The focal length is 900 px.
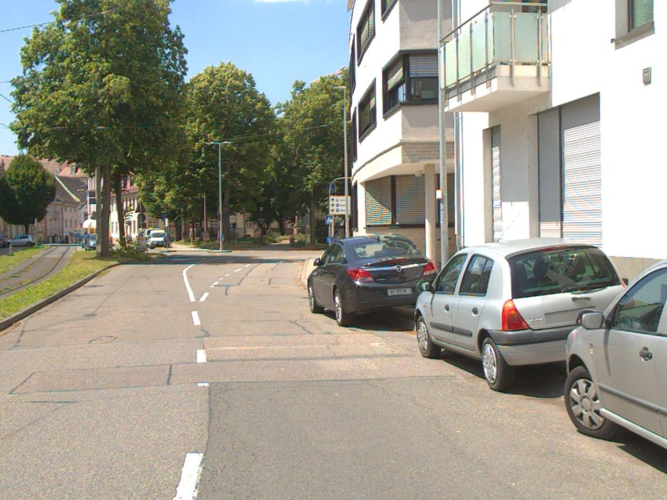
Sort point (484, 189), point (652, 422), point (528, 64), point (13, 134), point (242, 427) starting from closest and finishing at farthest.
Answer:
point (652, 422)
point (242, 427)
point (528, 64)
point (484, 189)
point (13, 134)

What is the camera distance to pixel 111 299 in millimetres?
24014

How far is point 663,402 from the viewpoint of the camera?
18.8 feet

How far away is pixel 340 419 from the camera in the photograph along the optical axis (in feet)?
25.4

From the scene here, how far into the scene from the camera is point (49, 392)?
31.2 ft

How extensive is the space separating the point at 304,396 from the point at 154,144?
45.0 metres

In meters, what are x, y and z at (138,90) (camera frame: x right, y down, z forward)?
(-11.07, -8.66, 51.11)

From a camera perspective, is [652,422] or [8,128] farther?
[8,128]

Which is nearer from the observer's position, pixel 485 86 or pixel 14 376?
pixel 14 376

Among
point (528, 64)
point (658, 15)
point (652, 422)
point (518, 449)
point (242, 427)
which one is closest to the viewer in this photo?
point (652, 422)

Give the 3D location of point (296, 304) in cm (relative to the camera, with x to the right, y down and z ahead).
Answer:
(-87, 123, 2121)

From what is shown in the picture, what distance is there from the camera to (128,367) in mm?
11197

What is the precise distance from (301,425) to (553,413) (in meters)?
2.32

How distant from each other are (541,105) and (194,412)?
32.3ft

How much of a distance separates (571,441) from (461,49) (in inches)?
438

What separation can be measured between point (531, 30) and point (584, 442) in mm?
9583

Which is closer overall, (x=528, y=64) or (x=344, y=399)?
(x=344, y=399)

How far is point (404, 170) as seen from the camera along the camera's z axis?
28553 millimetres

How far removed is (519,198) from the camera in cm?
1678

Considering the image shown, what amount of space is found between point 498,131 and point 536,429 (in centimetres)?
1172

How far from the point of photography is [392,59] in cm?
2716

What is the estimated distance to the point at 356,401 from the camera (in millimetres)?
8683

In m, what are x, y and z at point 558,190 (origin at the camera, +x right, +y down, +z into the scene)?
(3.92, -0.99, 15.50)
